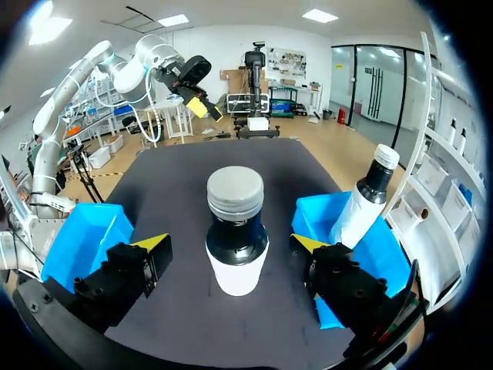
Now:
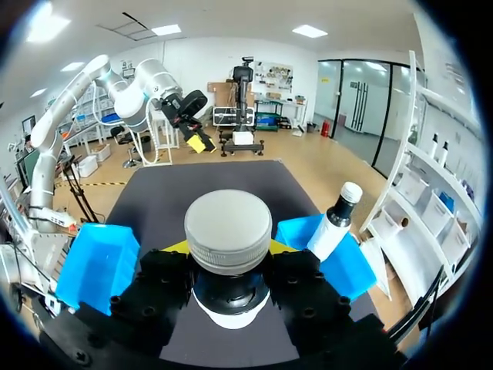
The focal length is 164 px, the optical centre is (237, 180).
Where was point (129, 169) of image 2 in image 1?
hidden
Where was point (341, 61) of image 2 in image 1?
[354, 46]
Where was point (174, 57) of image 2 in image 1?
[184, 46]
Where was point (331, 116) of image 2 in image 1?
[347, 104]
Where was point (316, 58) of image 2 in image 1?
[329, 44]
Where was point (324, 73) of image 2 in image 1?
[338, 59]
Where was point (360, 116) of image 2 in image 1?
[376, 102]
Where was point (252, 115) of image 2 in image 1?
[266, 101]
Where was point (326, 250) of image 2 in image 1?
[355, 238]
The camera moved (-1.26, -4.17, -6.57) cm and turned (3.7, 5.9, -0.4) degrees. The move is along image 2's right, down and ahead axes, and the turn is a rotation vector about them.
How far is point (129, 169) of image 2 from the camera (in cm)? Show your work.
In image 1: hidden, so can't triangulate
Estimated depth ≈ 208.7 cm
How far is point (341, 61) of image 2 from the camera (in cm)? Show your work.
In image 1: (354, 46)
Lens distortion: too large to triangulate
Estimated depth ≈ 264.5 cm
